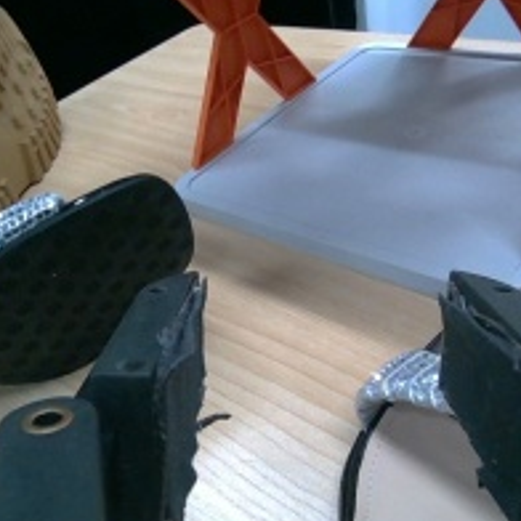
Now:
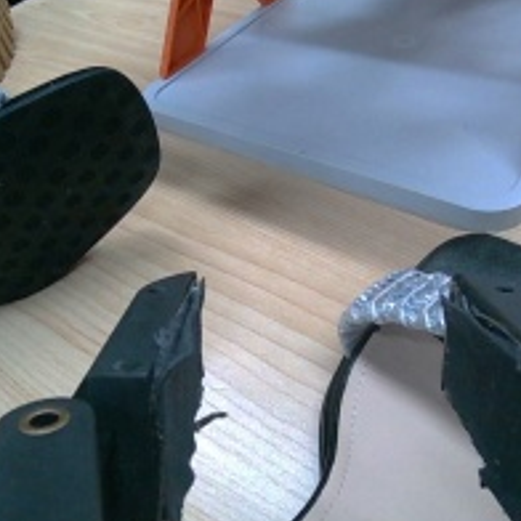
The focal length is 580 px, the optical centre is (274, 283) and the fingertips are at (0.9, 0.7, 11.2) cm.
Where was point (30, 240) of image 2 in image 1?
[78, 322]
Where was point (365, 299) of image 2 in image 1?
[379, 377]
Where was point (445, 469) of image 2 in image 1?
out of view
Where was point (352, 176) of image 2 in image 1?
[367, 259]
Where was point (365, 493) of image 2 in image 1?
out of view
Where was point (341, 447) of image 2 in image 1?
[359, 516]
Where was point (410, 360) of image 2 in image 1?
[422, 435]
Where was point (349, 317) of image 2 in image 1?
[364, 394]
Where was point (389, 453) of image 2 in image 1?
out of view
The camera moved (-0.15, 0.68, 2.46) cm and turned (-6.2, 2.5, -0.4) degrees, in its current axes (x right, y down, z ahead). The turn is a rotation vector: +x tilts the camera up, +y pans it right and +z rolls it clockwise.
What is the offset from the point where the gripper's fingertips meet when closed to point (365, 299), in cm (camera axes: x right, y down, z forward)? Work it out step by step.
Same point in image 1: (379, 377)
Lens distortion: small, but the point shifts too little to triangulate reliably
Depth by eye ≈ 19.4 cm
Right of the camera = (x - centre x) * depth / focal length = (365 - 274) * 19.4 / 580 = 3.0 cm
Down from the camera = (y - centre y) * depth / focal length = (299 - 283) * 19.4 / 580 = 0.5 cm
Offset = (right, down, depth) - fingertips = (3.0, 0.5, 19.4) - (0.9, 0.7, 11.2) = (2.1, -0.2, 8.2) cm
Between the fingers? no
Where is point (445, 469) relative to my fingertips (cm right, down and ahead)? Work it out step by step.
Same point in image 1: out of view, so can't triangulate
Depth by eye ≈ 17.1 cm
Right of the camera = (x - centre x) * depth / focal length = (445 - 274) * 17.1 / 580 = 5.0 cm
Down from the camera = (y - centre y) * depth / focal length = (469 - 283) * 17.1 / 580 = 5.5 cm
Offset = (right, down, depth) - fingertips = (5.0, 5.5, 17.1) - (0.9, 0.7, 11.2) = (4.1, 4.8, 5.9) cm
Between the fingers? no
